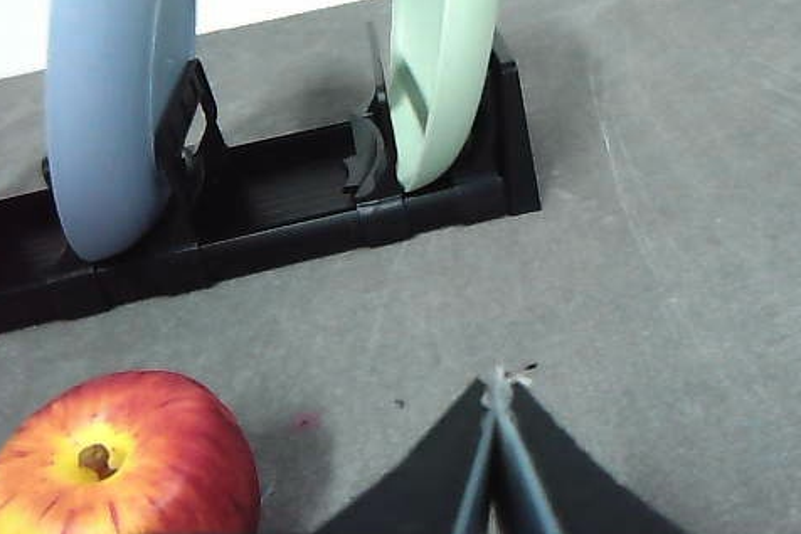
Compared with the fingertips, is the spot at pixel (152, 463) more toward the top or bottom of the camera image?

bottom

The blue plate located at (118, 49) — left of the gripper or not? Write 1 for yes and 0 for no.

1

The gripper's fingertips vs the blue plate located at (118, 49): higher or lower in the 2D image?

lower

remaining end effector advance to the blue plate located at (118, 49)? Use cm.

17.8 centimeters

